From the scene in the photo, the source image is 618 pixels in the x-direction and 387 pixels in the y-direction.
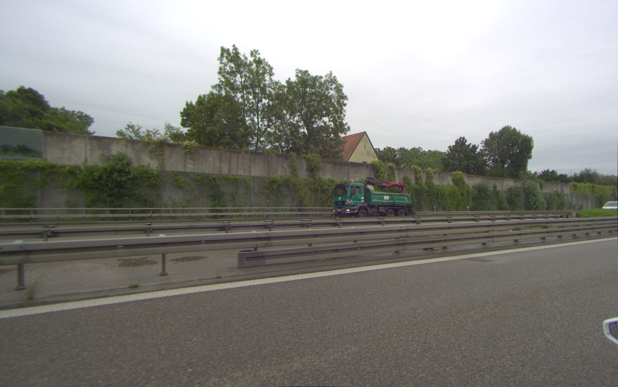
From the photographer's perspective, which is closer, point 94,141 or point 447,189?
point 94,141

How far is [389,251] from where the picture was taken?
8.47 m

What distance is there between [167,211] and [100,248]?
1992 centimetres

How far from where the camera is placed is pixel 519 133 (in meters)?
68.1

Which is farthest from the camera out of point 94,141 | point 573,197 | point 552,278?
point 573,197

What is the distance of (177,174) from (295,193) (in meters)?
11.3

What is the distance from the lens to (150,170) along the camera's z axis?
24131 millimetres

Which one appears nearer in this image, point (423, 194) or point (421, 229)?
point (421, 229)

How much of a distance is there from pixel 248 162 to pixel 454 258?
24.5m

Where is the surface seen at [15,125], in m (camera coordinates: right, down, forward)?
(-25.87, -5.90, 27.75)

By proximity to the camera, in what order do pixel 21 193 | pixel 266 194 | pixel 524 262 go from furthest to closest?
1. pixel 266 194
2. pixel 21 193
3. pixel 524 262

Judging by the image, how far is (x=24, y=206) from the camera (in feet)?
65.7

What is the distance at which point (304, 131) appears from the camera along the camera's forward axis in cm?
3666

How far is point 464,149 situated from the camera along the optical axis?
72.7m

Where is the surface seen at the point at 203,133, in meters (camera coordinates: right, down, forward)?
(-11.66, -6.47, 34.44)

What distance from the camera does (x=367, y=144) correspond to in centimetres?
4829

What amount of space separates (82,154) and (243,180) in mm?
12024

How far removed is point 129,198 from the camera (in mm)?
23908

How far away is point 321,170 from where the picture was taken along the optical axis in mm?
34570

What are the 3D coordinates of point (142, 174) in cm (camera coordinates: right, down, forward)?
(-1279, -157, 2400)

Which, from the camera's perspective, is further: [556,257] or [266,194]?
[266,194]

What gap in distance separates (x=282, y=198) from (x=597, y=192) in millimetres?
85575

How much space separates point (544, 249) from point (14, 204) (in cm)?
2830
